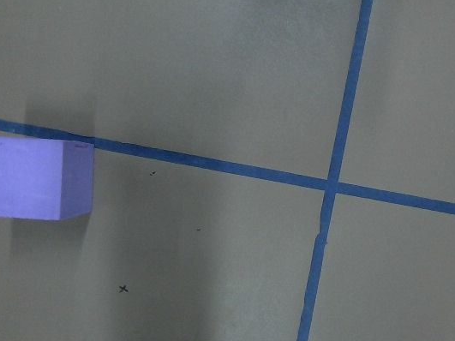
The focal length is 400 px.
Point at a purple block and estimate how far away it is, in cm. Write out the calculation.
Pixel: (36, 178)
Edges: (35, 219), (39, 139)
Apparent size = √((39 - 35)² + (219 - 139)²) = 80 px
Physical size ≈ 5.9 cm
Distance = focal length · physical size / apparent size = 400 · 5.9 / 80 = 29.5 cm
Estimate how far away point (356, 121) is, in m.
0.361
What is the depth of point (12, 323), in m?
0.357
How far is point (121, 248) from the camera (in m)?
0.358
